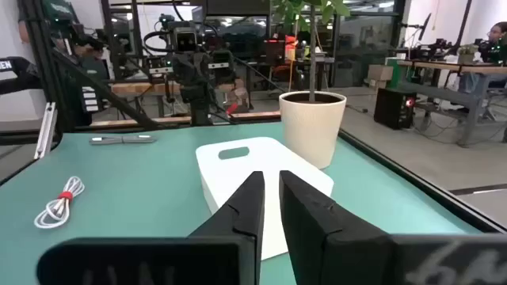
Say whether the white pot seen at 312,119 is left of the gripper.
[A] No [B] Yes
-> A
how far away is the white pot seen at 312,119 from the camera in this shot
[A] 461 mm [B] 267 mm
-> A
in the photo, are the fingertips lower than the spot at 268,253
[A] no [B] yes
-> A
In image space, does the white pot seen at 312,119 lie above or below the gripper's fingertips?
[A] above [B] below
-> A
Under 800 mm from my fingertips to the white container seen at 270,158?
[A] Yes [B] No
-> A
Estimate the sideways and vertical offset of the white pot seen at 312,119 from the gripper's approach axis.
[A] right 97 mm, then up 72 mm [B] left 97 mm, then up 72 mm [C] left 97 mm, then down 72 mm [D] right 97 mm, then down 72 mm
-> D
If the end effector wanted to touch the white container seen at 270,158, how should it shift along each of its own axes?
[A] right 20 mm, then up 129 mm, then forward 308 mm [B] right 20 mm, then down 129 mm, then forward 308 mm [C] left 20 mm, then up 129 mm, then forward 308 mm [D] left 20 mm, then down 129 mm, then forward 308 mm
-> B
